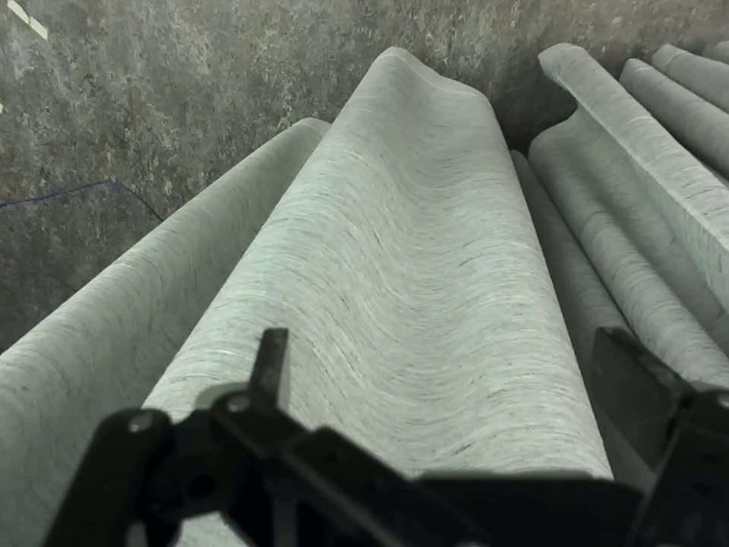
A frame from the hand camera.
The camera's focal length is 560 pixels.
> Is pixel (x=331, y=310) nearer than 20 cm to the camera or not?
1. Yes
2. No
2
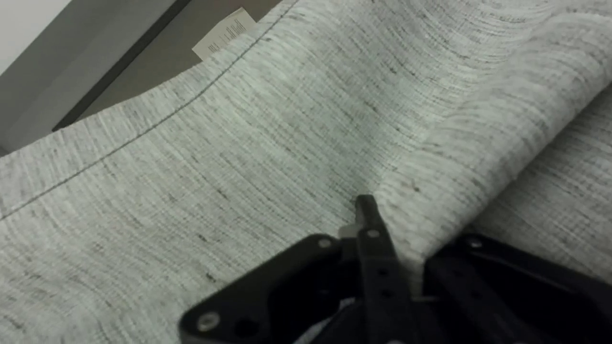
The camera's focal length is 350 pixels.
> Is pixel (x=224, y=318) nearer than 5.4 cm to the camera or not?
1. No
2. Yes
1
